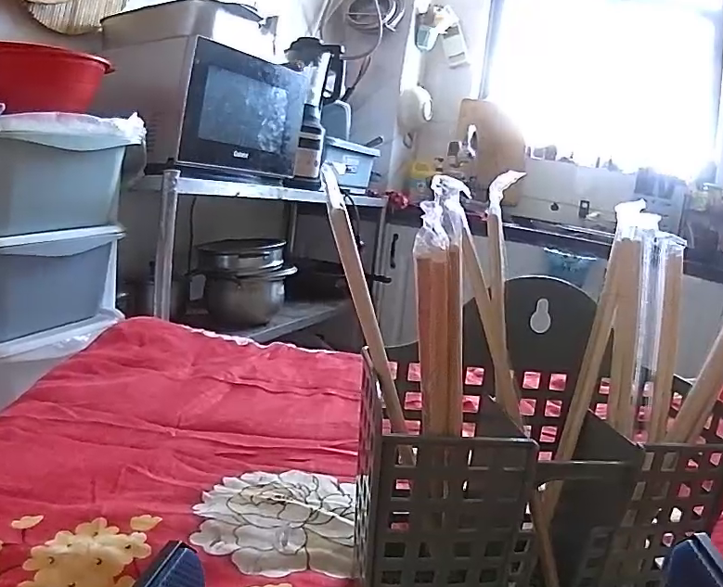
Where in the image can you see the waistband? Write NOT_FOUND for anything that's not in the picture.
NOT_FOUND
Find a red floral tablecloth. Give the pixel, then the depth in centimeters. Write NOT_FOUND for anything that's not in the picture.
(170, 435), 40 cm
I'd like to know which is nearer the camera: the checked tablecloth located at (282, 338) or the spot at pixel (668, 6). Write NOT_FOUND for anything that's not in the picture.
NOT_FOUND
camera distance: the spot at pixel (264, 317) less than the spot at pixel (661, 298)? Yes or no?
no
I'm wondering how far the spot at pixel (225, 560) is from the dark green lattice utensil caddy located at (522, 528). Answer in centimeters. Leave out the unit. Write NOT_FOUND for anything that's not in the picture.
15
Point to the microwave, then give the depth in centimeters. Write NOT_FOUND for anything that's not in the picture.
(242, 118), 117 cm
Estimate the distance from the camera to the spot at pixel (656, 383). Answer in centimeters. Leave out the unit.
28
